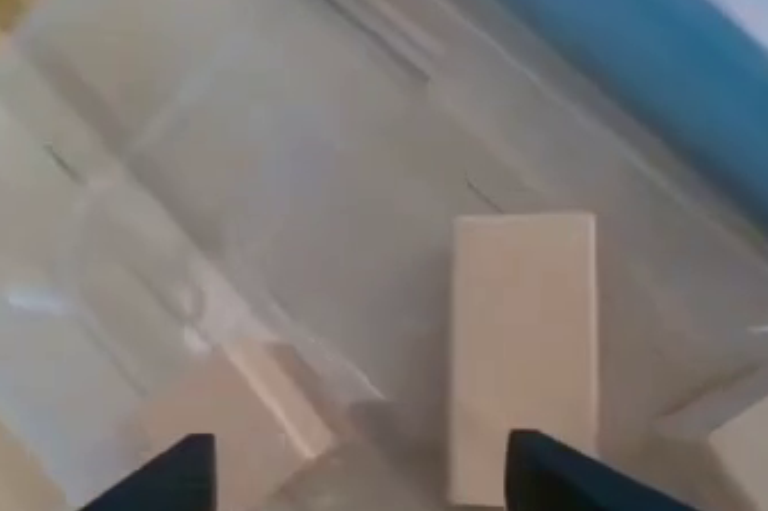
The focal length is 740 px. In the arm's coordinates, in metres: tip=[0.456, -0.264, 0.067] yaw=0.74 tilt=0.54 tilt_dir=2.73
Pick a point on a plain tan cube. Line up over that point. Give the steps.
Plain tan cube: at (525, 268)
Where the gripper would land: (412, 449)
Error right in the image: about 0.027 m
Error up in the image: about 0.038 m
Image right, in the arm's axes = (cos(yaw), sin(yaw)) = (cos(0.74), sin(0.74)) = (0.738, 0.674)
Image up, in the arm's axes = (-sin(yaw), cos(yaw)) = (-0.674, 0.738)
Move = error right * image right + error up * image up = 0.027 * (0.738, 0.674) + 0.038 * (-0.674, 0.738) = (-0.006, 0.046) m
New position = tip + move = (0.456, -0.264) + (-0.006, 0.046) = (0.450, -0.218) m
Distance to move = sqrt((-0.006)^2 + 0.046^2) = 0.046 m
Lined up already (within 0.02 m)? 0.046 >= 0.02, so no
